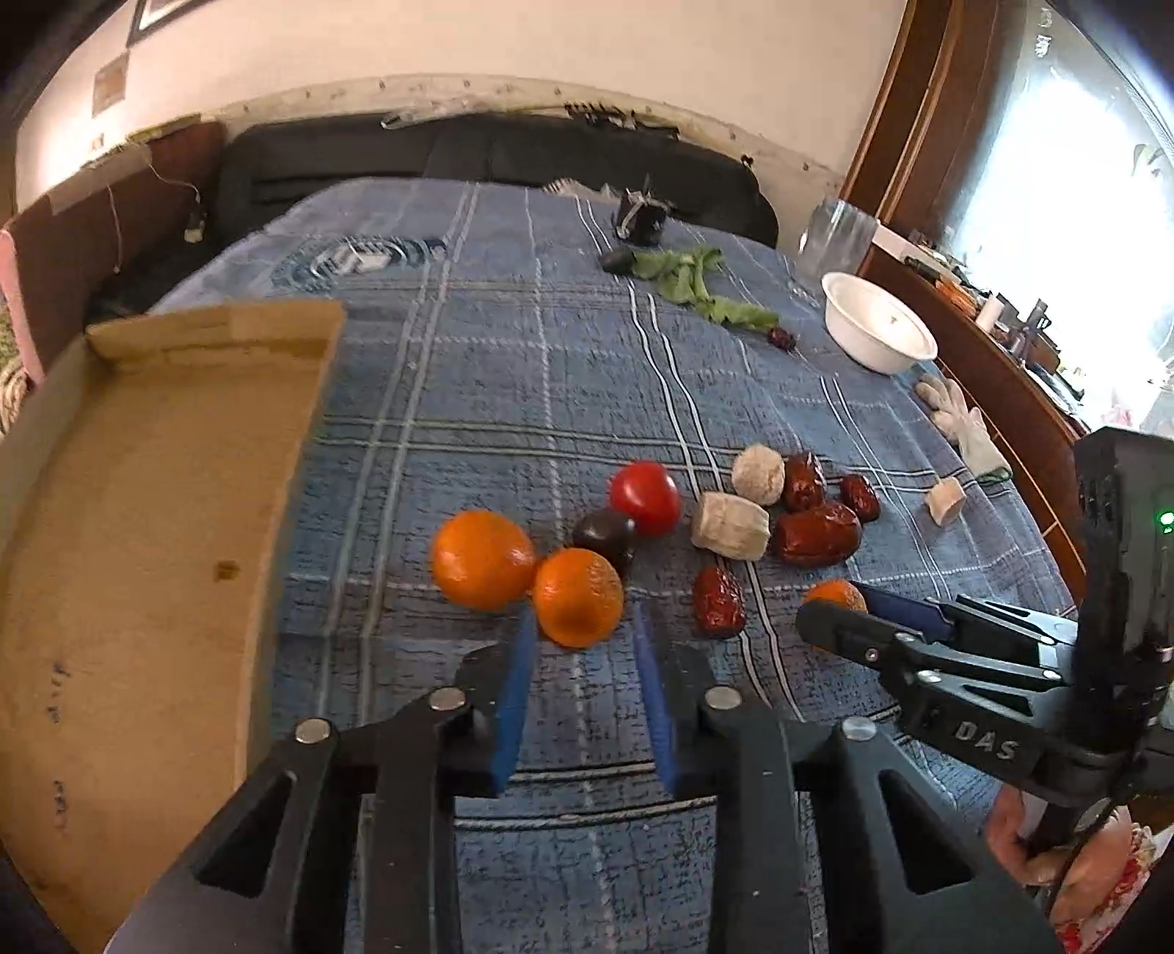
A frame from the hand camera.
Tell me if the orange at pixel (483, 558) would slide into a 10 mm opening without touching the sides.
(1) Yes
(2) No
2

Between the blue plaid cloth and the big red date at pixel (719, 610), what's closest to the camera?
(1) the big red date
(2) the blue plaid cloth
1

